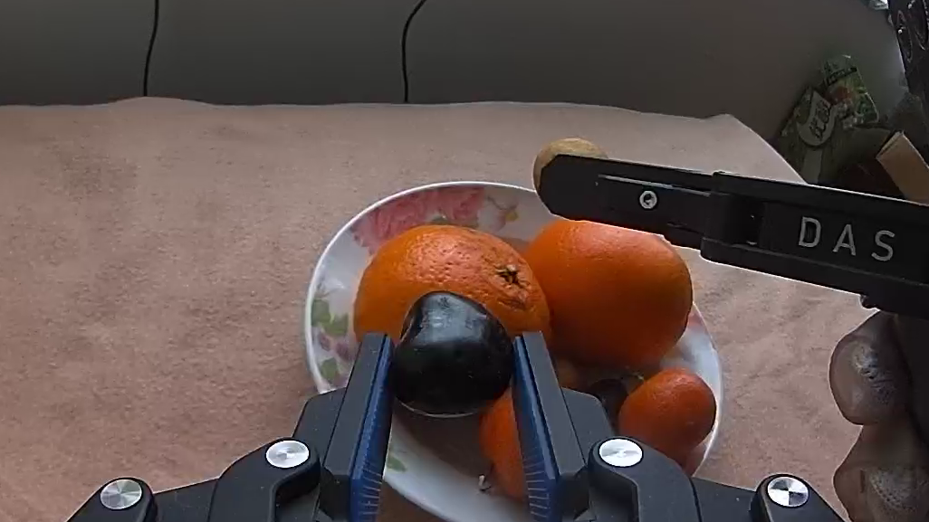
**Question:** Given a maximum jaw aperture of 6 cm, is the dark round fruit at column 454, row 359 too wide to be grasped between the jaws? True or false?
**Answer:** False

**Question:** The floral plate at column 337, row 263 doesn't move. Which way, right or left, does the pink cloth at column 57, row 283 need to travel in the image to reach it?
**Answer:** Right

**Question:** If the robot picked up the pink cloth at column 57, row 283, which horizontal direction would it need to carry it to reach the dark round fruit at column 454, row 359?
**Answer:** Right

